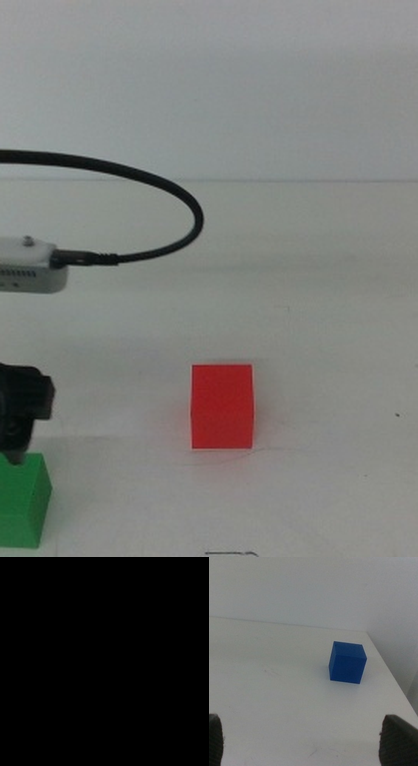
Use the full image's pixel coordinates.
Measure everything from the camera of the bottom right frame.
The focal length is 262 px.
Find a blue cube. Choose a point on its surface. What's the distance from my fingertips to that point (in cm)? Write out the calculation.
Where the fingertips would meet: at (303, 730), depth ~ 11.9 cm
Blue cube: at (347, 661), depth ~ 43.2 cm
Forward = object depth - fingertip depth = 43.2 - 11.9 = 31.3 cm
Right of the fingertips ~ 8.9 cm
Down from the fingertips ~ -3.0 cm
Distance = sqrt(forward**2 + right**2 + down**2) = sqrt(31.3**2 + 8.9**2 + (-3.0)**2) = 32.7 cm
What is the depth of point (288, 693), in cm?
41.0
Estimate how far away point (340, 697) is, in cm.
41.8
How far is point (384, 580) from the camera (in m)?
0.612
